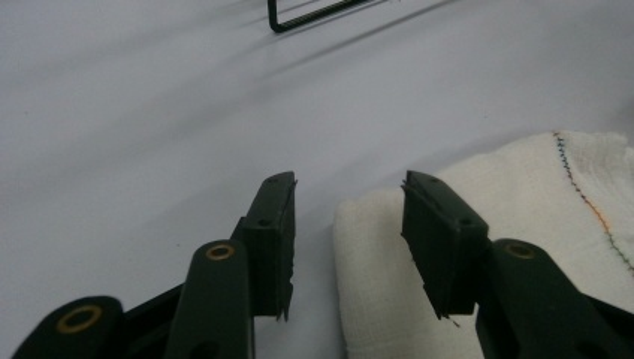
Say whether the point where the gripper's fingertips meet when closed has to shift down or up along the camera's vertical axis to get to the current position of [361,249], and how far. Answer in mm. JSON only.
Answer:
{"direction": "down", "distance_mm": 19}

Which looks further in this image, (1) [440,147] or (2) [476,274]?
(1) [440,147]

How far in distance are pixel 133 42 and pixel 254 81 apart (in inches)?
2.57

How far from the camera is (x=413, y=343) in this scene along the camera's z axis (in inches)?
4.16

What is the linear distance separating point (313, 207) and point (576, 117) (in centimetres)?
14.4

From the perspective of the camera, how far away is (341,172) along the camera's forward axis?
137mm

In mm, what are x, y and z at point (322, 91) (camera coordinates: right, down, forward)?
(3, -42, 157)

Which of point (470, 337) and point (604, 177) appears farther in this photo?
point (604, 177)

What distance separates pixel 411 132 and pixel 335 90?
1.64 inches

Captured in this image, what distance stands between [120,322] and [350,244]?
0.260ft

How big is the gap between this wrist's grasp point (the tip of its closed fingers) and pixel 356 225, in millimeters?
17

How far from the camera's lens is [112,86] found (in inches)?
5.81

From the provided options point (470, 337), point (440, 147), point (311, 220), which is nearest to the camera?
point (470, 337)

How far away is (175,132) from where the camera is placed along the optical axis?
0.457ft

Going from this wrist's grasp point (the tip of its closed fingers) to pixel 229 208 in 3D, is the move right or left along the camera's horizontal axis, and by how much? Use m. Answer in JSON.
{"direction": "left", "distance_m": 0.044}

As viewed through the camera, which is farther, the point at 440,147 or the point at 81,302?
the point at 440,147

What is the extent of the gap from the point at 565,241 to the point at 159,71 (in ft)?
0.638

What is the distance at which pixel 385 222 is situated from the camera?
10.9cm

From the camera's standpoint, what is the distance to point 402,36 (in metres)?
0.180

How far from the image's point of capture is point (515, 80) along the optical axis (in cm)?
17.2

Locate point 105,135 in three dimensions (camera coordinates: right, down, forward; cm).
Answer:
(-8.9, -1.8, 13.6)

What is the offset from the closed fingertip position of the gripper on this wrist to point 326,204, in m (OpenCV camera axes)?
(-0.006, 0.003, 0.018)

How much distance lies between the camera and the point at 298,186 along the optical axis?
13.3 cm

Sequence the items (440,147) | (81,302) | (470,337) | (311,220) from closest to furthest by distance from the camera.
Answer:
(81,302) → (470,337) → (311,220) → (440,147)

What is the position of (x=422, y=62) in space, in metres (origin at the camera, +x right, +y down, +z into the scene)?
(0.057, -0.062, 0.172)

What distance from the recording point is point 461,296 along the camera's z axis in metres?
0.073

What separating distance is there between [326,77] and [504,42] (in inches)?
4.31
